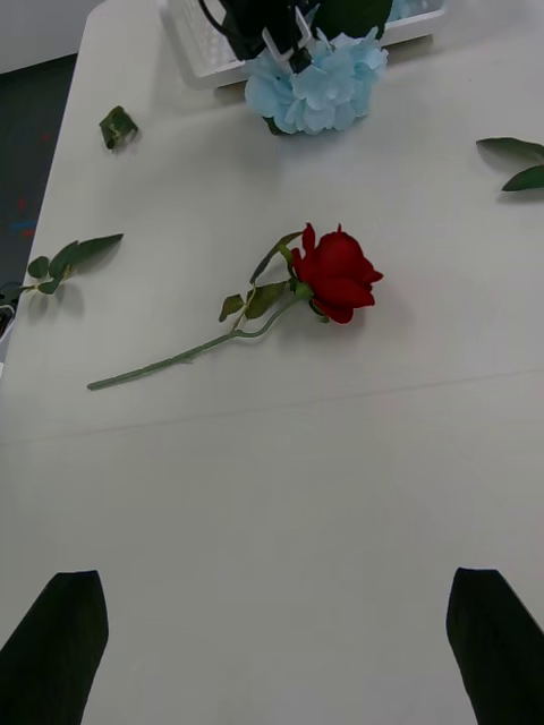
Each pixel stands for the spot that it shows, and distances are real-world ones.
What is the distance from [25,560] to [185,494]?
16.1 cm

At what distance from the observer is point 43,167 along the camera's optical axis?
2114 millimetres

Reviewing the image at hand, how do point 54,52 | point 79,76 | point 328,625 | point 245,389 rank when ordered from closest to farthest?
point 328,625
point 245,389
point 79,76
point 54,52

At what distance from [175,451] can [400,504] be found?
203mm

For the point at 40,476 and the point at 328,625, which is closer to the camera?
the point at 328,625

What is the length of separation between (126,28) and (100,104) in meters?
0.210

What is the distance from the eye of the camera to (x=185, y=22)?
59.6 centimetres

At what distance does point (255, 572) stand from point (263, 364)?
0.601ft

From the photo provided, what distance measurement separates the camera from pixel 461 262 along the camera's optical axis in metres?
0.427

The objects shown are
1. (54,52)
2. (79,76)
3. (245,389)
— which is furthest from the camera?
(54,52)

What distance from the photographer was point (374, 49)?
500mm

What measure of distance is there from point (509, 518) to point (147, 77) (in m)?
0.782

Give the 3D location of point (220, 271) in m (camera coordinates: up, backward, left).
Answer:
(0.103, -0.495, 0.051)

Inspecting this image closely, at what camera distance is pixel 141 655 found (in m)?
0.344

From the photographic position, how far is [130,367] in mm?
467

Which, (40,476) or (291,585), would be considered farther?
(40,476)

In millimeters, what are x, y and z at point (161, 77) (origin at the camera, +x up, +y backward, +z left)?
(454, -698, 166)

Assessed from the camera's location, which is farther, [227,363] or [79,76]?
[79,76]

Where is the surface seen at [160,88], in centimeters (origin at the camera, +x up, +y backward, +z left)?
(42.8, -68.5, 16.4)

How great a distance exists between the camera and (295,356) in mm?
426

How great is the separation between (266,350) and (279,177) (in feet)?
0.774

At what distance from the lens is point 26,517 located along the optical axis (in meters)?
0.421

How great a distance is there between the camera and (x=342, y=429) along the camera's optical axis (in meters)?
0.384
